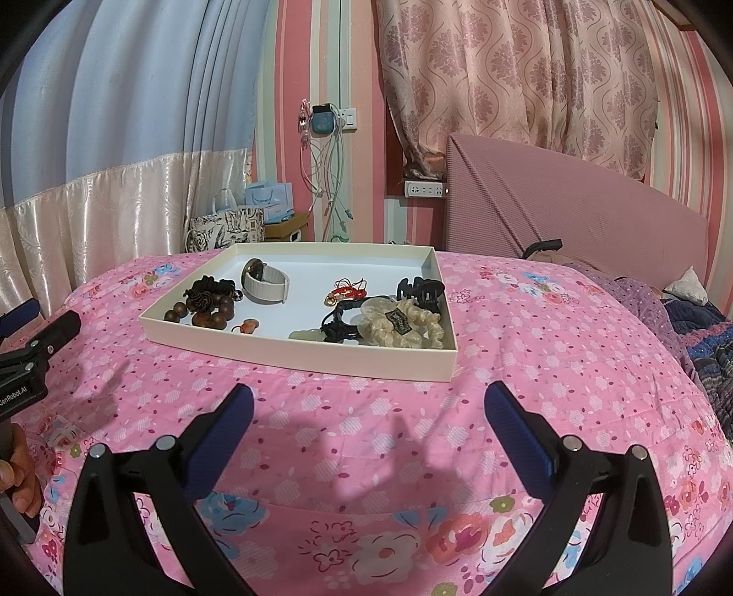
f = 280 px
Q: what depth is point (524,319) at
(Unit: inches) Return JSON.
A: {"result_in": 11.0}
Q: Camera-to-pink headboard at (573,215) range (inches)? Return JSON.
A: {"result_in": 34.5}
Q: Compute the depth of the shallow cream tray at (292,351) in camera coordinates. (Unit: inches) Return JSON.
A: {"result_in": 8.7}
Q: Looking from the camera, how much further away is the white-strap watch at (265,284) than the cream scrunchie at (403,325) (inches)? Return JSON.
A: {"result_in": 2.5}
Q: I'm checking: point (412,146) further than 80 inches from the camera? Return JSON.
A: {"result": false}
